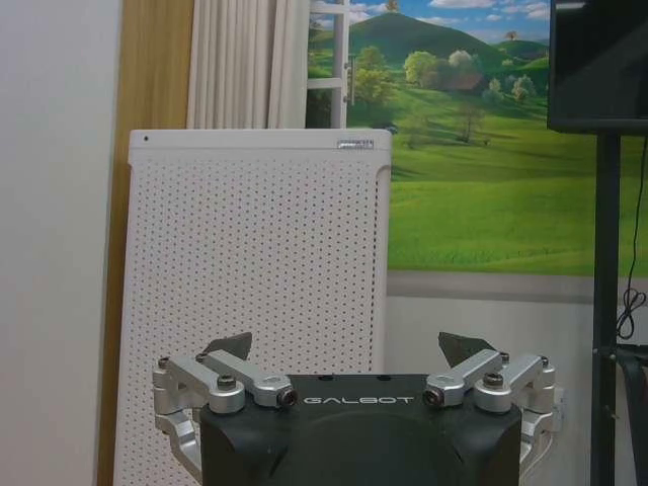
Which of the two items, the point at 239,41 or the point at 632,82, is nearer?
the point at 632,82

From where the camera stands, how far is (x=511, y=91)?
1.25 meters

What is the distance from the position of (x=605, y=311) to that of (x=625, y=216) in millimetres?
332

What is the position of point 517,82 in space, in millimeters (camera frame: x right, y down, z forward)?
(614, -534, 1250)

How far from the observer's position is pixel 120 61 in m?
0.91

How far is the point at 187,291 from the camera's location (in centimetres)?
82.7

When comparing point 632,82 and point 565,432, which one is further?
point 565,432

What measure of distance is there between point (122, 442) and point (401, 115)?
3.867ft

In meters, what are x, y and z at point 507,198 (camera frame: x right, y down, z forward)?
(0.577, -0.164, 1.248)

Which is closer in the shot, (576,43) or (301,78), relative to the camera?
(576,43)

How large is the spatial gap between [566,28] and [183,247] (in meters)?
1.05

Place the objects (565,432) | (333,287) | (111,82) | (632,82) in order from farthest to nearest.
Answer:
(565,432) > (632,82) > (111,82) > (333,287)

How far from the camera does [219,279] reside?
2.686ft

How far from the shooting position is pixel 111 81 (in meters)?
0.89

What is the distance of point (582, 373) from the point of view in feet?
3.96

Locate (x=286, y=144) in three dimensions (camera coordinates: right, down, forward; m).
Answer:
(-0.077, -0.216, 0.808)

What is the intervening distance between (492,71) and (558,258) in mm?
626

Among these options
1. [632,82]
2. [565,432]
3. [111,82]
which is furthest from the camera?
[565,432]

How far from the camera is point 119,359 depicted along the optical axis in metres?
0.85

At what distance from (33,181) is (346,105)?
2.982ft

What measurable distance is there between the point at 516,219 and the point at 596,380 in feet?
1.64

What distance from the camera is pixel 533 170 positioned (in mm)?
1239

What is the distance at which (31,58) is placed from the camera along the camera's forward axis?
0.92 metres
